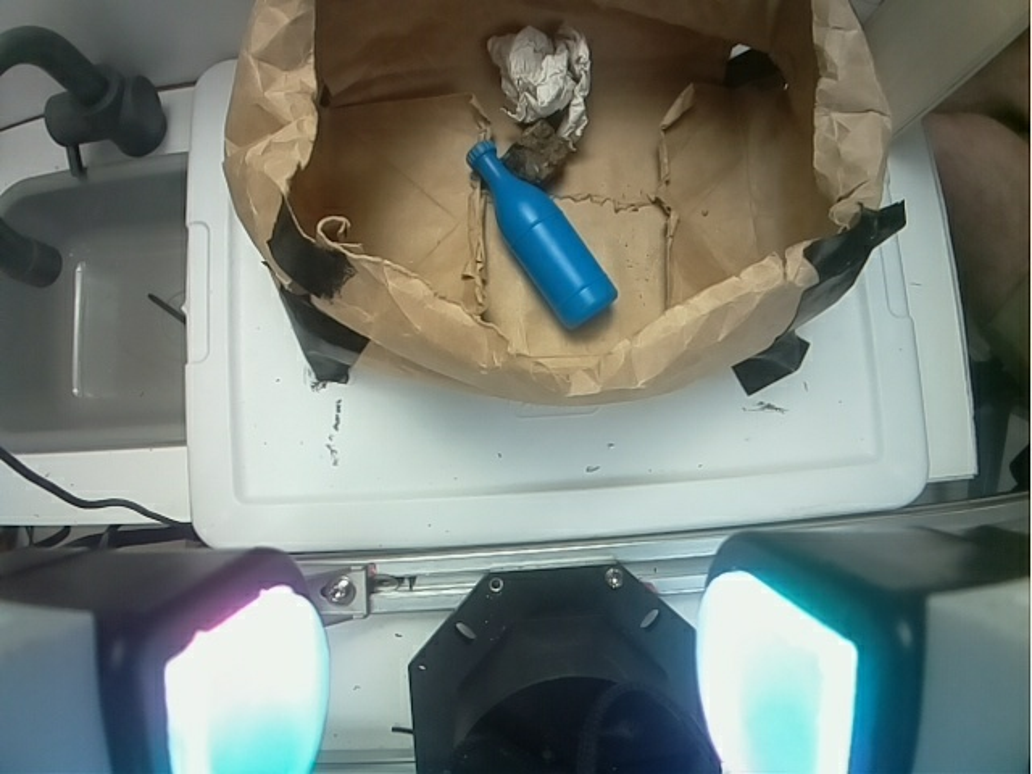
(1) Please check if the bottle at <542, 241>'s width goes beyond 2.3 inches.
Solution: no
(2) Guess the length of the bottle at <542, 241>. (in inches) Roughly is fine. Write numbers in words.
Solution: five inches
